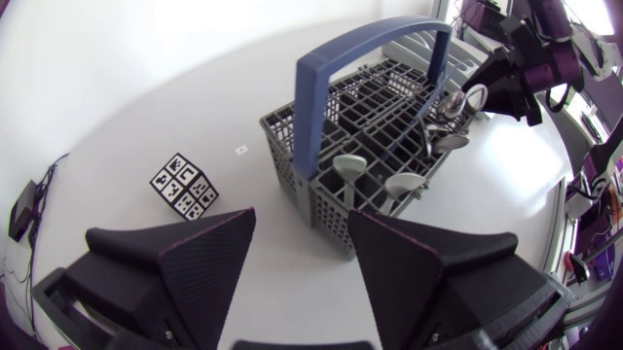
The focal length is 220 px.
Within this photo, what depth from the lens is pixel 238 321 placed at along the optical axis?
0.192 metres

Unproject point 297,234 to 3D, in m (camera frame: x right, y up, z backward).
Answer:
(-0.006, -0.093, -0.257)

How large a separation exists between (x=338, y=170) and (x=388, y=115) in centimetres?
9.3

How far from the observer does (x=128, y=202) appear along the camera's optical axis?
0.288 meters

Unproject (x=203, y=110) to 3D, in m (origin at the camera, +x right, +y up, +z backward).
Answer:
(-0.203, 0.100, -0.417)

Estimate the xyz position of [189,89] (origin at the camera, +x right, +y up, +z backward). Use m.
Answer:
(-0.277, 0.169, -0.473)

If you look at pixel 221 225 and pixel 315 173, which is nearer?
pixel 221 225

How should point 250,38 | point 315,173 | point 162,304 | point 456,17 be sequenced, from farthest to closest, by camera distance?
point 456,17
point 250,38
point 315,173
point 162,304

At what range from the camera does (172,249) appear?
4.5cm

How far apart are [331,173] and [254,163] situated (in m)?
0.186

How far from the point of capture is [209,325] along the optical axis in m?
0.056

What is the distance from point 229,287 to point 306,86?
10.1 centimetres

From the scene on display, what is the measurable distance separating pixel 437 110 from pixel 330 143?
0.133 metres

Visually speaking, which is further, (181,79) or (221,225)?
(181,79)

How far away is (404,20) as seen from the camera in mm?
126

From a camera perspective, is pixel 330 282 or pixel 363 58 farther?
pixel 363 58

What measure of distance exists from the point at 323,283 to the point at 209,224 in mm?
199

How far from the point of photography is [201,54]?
1.774ft

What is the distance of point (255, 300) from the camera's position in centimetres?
20.8

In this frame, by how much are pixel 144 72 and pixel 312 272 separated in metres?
0.621

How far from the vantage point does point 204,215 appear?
275mm

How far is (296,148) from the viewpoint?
148 mm

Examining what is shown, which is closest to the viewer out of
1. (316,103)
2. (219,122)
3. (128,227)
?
(316,103)
